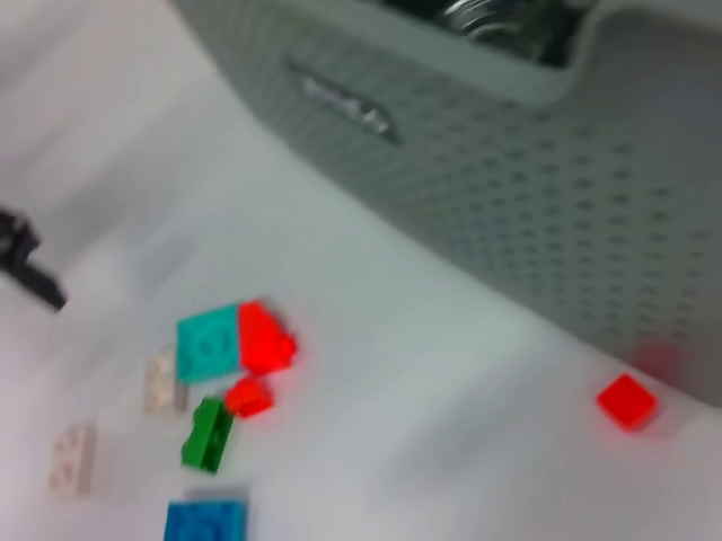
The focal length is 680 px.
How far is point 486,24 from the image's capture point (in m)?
0.312

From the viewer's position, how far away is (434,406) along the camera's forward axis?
0.285 metres

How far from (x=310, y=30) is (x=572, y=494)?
18.7cm

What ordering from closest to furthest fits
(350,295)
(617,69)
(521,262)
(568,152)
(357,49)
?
1. (617,69)
2. (568,152)
3. (357,49)
4. (521,262)
5. (350,295)

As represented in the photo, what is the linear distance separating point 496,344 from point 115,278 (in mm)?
207

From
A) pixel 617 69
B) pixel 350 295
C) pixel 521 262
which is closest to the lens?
pixel 617 69

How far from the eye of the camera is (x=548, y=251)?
0.736 ft

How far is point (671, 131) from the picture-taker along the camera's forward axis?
136mm

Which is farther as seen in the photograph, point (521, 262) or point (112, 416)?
point (112, 416)

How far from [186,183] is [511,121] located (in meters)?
0.255

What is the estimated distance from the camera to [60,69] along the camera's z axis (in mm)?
470

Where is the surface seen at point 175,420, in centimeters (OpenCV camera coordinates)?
(-8.9, 6.8, 31.7)

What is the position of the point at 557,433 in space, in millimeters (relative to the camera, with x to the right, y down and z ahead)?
(73, 62, 266)

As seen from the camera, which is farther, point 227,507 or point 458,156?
point 227,507

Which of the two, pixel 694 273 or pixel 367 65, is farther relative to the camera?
pixel 367 65

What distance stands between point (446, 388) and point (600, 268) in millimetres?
100

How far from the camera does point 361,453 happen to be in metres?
0.284

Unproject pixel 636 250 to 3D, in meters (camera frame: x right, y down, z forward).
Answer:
(0.073, -0.006, 0.186)

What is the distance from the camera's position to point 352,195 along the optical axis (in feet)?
1.124

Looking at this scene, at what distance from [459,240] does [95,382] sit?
0.195m

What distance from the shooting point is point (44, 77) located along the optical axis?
471mm

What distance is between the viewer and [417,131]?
21.6cm

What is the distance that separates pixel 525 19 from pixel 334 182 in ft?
0.385
